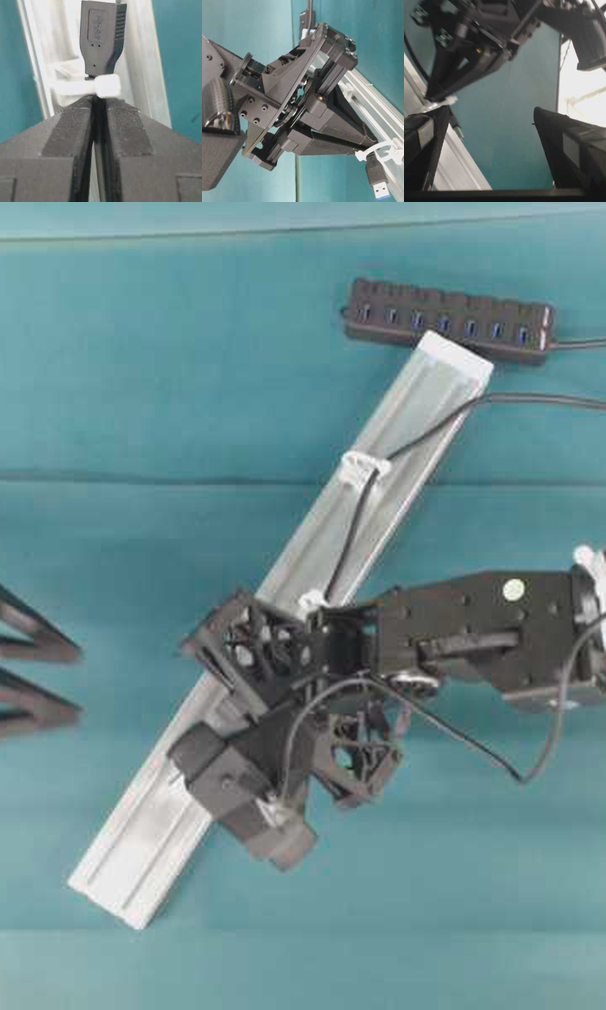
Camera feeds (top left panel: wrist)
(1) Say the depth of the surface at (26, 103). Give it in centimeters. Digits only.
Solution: 20.7
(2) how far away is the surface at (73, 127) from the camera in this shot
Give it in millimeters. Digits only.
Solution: 117
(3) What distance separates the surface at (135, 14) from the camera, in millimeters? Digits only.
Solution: 190
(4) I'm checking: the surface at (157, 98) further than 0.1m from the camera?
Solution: Yes.
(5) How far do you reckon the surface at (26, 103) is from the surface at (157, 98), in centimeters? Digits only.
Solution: 6.7
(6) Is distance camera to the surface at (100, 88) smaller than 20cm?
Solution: Yes.
